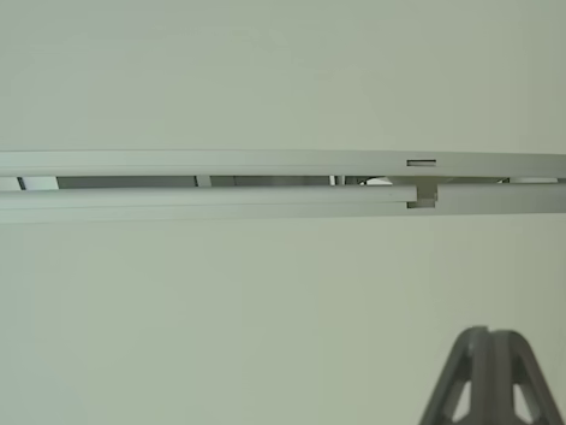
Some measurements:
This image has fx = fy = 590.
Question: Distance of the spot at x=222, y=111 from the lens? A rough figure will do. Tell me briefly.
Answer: Roughly 69 cm from the viewpoint.

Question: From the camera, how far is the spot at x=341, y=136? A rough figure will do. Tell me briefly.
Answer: Roughly 68 cm.

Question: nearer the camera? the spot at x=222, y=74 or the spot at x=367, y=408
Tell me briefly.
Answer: the spot at x=222, y=74

